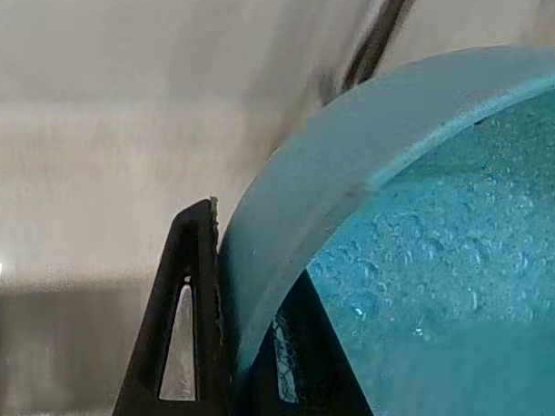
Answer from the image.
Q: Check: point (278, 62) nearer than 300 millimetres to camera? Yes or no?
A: No
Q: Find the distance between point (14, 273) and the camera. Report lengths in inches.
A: About 14.6 inches from the camera.
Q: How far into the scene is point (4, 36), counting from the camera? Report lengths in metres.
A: Looks like 0.382 metres.
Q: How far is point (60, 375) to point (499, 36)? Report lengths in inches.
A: About 16.8 inches apart.
